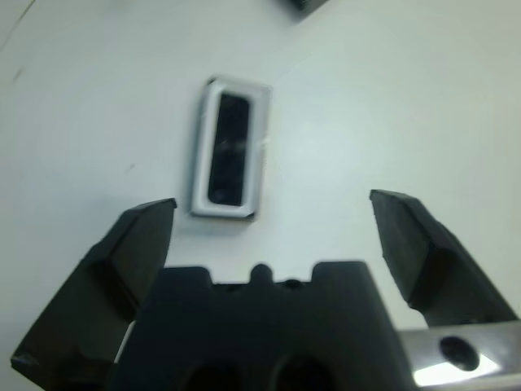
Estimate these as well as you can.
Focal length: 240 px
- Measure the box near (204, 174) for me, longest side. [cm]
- I'd put the box near (204, 174) at 10.4 cm.
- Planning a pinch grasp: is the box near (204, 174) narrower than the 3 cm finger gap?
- no
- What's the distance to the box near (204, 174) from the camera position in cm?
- I'd say 16.5 cm.
